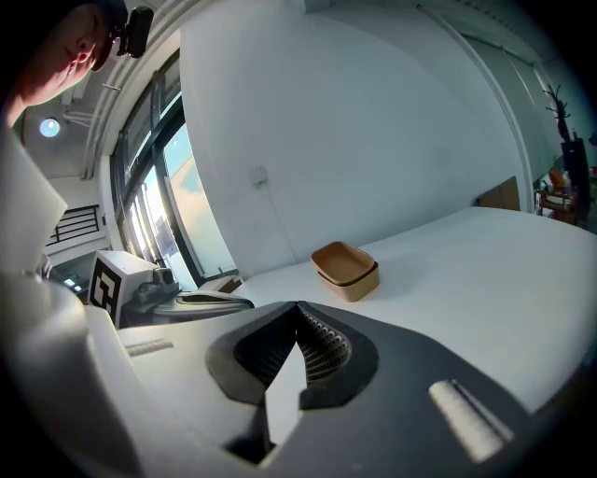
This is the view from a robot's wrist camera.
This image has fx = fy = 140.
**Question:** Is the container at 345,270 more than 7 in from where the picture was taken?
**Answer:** Yes

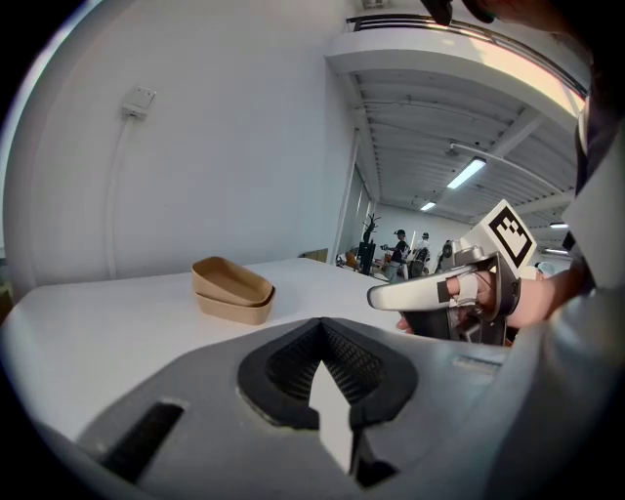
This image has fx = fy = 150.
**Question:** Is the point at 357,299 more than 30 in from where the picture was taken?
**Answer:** No

